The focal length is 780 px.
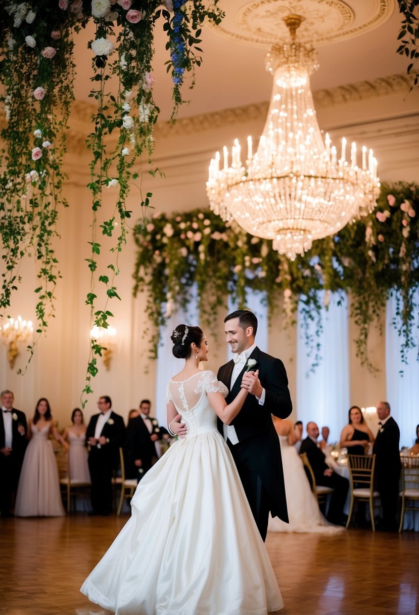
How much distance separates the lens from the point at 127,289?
12016 millimetres

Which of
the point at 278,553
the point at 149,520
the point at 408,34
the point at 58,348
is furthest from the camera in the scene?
the point at 58,348

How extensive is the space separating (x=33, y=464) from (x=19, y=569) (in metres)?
4.51

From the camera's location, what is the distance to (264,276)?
10.7 m

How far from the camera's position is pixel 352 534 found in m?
8.70

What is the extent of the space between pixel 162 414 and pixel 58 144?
13.9 feet

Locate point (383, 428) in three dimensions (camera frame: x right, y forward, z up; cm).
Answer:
(206, 930, -144)

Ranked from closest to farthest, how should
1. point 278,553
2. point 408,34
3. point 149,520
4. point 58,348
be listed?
1. point 149,520
2. point 278,553
3. point 408,34
4. point 58,348

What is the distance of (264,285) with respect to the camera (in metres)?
10.8

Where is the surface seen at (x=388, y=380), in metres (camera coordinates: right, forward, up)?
(2.31, 10.10, -0.94)

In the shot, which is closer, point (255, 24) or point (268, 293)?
point (255, 24)

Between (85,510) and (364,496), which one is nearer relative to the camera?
(364,496)

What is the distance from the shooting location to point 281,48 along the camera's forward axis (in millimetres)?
7965

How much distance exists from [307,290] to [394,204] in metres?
1.61

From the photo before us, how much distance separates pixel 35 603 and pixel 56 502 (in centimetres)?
581

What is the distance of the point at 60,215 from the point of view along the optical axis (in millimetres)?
12164

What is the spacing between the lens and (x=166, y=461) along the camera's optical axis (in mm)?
4531

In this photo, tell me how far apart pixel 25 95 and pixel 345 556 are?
482cm

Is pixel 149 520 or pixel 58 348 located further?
pixel 58 348

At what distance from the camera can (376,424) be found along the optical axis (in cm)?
1010

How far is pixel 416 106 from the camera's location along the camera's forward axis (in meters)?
10.0

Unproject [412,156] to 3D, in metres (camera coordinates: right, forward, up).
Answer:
(2.63, 10.13, 1.95)

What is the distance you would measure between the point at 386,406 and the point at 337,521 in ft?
5.01
